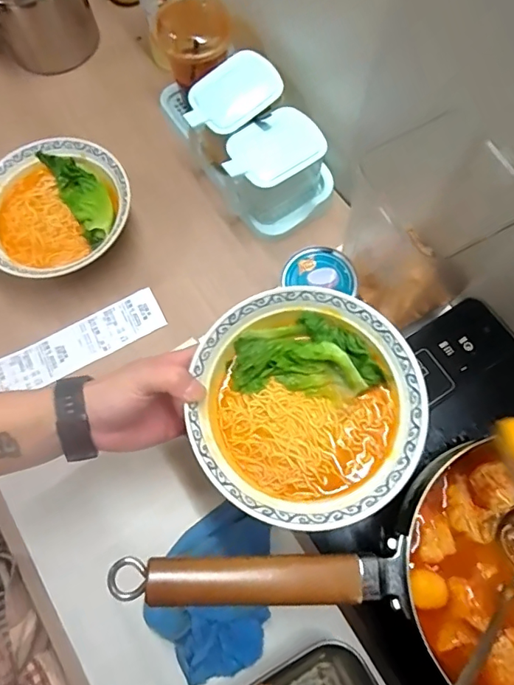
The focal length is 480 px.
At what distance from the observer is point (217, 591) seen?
0.343 m

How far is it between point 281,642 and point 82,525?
226mm

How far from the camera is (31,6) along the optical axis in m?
0.621

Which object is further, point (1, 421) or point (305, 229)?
point (305, 229)

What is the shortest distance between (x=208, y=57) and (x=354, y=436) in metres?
0.469

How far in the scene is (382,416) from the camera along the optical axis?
0.404 metres

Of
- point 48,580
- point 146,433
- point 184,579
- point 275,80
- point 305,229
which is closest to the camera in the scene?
point 184,579

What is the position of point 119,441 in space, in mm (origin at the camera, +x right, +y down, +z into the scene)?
(-118, 84, 416)

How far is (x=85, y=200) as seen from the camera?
574 millimetres

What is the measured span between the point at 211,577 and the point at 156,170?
1.813ft

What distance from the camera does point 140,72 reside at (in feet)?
2.415

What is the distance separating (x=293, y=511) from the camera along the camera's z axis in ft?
1.211

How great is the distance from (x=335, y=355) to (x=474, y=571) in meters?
0.214

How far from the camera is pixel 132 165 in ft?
2.311

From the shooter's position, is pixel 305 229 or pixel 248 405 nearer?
pixel 248 405

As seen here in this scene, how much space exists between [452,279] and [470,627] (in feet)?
0.960

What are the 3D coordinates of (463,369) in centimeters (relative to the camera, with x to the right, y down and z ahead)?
(20.5, 2.6, 48.8)

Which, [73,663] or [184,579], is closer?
[184,579]

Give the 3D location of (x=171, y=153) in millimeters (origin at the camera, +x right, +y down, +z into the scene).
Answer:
(-125, -276, 687)

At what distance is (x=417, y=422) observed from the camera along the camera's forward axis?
1.258 feet

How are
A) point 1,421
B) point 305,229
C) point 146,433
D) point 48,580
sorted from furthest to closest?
point 305,229 > point 48,580 > point 146,433 > point 1,421

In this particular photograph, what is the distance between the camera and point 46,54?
730mm

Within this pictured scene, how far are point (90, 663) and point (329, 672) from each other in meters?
0.226
